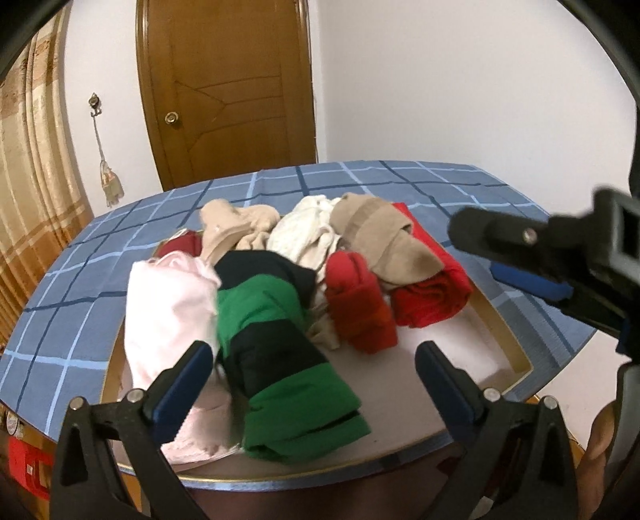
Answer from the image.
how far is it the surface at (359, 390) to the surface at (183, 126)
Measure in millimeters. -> 1280
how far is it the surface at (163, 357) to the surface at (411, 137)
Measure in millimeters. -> 1000
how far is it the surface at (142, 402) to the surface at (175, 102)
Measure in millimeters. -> 1283
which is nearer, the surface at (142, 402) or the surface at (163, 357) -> surface at (142, 402)
